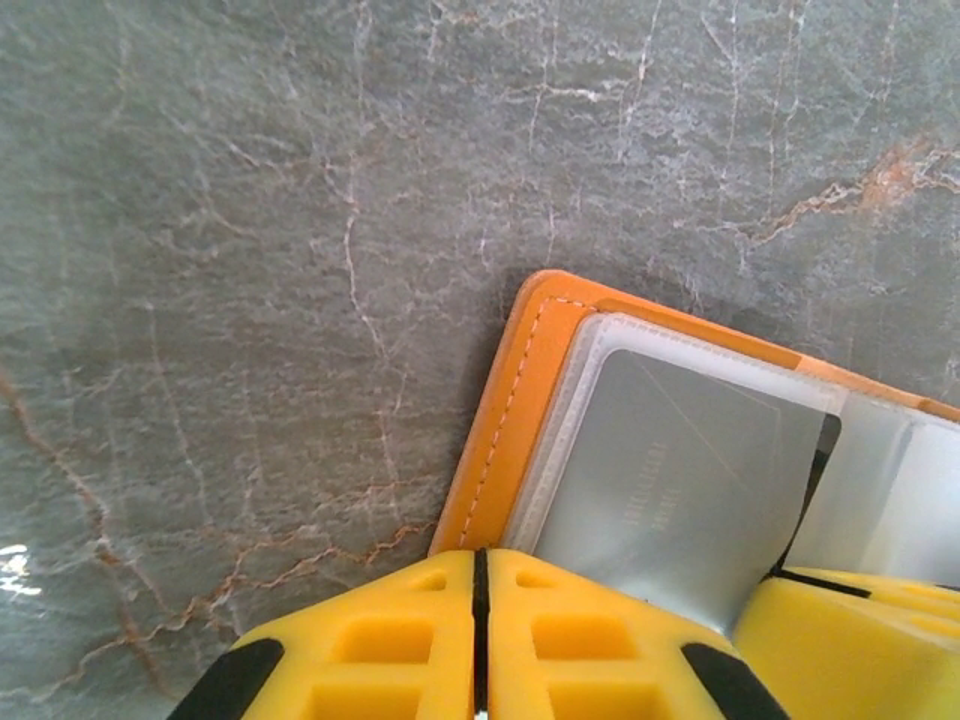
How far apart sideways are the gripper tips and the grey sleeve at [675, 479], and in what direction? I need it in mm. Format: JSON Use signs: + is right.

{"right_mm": 33}

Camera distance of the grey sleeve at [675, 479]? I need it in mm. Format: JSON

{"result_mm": 100}

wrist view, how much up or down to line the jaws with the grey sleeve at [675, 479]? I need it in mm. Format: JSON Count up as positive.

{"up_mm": 10}

